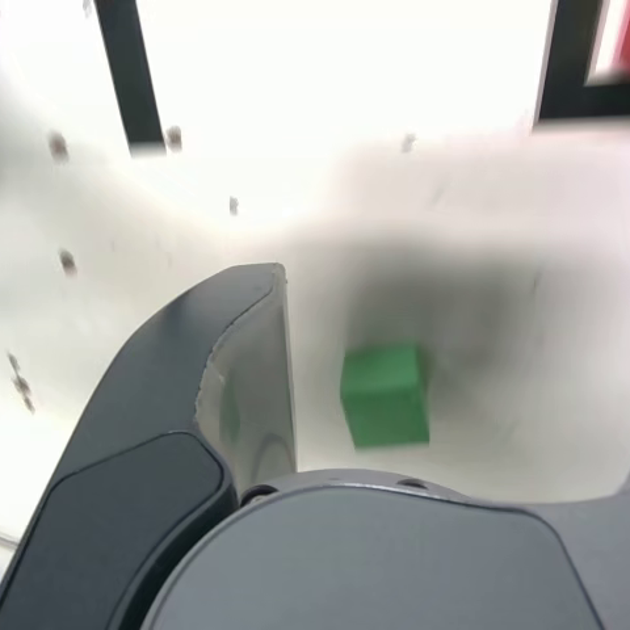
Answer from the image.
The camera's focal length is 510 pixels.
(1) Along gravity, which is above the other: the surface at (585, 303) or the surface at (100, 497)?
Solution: the surface at (100, 497)
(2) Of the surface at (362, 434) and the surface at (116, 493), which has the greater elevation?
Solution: the surface at (116, 493)
